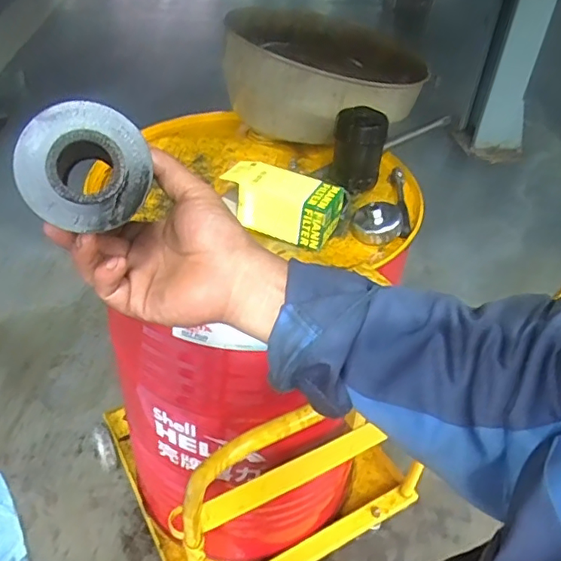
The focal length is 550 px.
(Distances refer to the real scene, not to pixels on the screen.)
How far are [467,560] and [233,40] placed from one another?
898 millimetres

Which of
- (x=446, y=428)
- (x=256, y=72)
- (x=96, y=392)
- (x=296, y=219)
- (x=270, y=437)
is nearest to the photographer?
(x=446, y=428)

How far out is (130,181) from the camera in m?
0.30

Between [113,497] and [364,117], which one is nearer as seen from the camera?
[364,117]

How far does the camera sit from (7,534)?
1.38m

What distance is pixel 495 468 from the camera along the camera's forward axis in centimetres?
38.6

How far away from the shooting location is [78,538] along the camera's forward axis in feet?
4.54

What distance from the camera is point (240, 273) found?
36.5 cm

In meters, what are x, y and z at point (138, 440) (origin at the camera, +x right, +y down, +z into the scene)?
(-0.311, 0.348, 1.214)

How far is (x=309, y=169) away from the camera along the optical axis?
1.07 meters

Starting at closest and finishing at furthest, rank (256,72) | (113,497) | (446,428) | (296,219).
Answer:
(446,428) → (296,219) → (256,72) → (113,497)

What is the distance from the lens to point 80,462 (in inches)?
59.32

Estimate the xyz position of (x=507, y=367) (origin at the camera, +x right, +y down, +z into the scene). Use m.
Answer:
(0.149, 0.057, 0.367)

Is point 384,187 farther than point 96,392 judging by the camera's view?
No

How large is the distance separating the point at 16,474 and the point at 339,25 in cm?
137.3

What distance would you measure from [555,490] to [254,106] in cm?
85.0

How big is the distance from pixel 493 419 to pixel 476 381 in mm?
29

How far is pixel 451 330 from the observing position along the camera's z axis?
15.02 inches

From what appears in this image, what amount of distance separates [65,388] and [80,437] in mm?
350

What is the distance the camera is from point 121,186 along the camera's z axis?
302 millimetres

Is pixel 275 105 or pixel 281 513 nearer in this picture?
pixel 275 105

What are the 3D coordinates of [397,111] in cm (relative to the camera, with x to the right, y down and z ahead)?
(21.8, -31.6, 103.3)

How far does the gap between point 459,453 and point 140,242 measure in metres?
0.26
